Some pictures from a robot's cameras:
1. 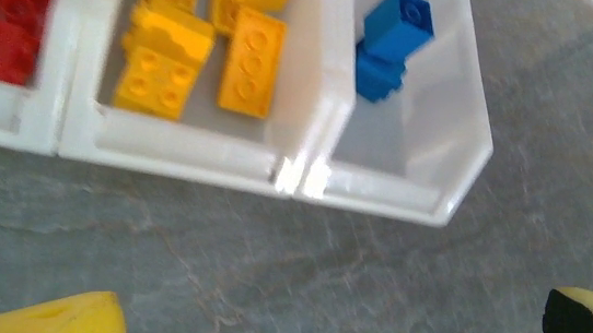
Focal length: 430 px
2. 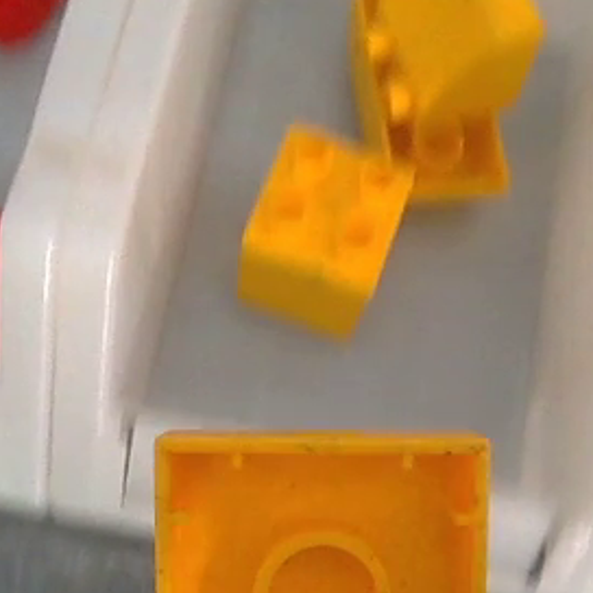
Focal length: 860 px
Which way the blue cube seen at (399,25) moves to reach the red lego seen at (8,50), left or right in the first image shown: left.
